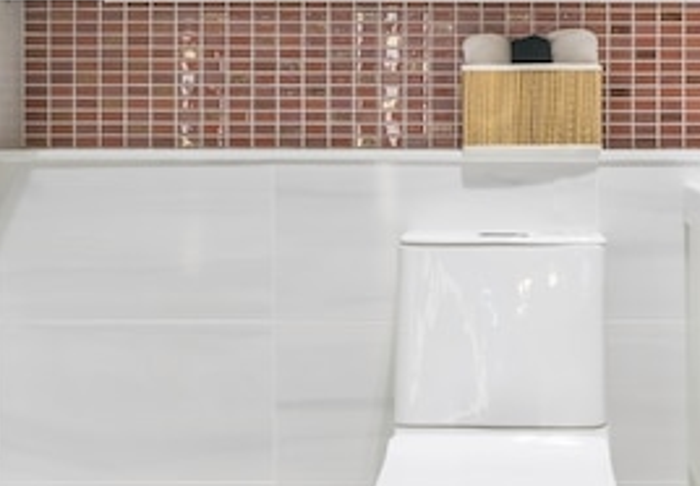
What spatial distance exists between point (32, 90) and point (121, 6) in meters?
0.23

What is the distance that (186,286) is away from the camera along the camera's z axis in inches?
100

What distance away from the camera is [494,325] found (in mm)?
2311

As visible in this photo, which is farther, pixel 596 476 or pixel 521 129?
pixel 521 129

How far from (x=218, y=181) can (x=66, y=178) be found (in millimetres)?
277

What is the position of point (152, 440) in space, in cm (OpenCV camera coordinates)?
(-36, 36, 256)

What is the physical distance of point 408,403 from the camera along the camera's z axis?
7.63 feet

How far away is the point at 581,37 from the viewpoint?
2412 mm

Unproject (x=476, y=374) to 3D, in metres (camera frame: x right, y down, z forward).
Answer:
(0.21, 0.22, 2.31)

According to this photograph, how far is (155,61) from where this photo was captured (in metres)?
2.57

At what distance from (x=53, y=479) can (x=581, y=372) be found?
3.25ft

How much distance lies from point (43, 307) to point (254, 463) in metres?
0.48

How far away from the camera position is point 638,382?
8.09ft

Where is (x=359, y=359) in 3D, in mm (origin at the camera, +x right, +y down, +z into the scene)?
(18, 212, 2520)

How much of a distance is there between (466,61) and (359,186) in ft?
0.98

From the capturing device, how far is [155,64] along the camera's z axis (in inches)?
101

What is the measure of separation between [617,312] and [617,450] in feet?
0.83

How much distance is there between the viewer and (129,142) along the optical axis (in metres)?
2.58

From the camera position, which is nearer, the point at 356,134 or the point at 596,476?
the point at 596,476

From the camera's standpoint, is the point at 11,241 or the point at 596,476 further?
the point at 11,241

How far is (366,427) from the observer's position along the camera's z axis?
2.52 meters
